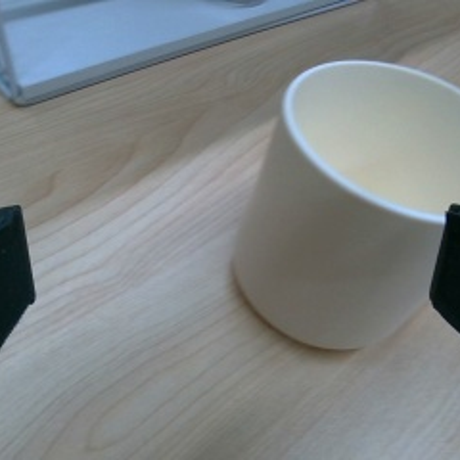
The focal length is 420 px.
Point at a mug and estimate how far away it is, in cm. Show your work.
Position in the image: (390, 148)
Endpoints: (251, 305), (458, 90)
Size in the image = √((458 − 251)² + (305 − 90)²) = 298 px
Physical size ≈ 12.0 cm
Depth = focal length × physical size ÷ size in the image = 420 × 12.0 ÷ 298 = 16.9 cm
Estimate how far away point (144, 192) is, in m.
0.226
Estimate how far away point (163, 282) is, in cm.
19.4
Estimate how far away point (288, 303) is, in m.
0.167
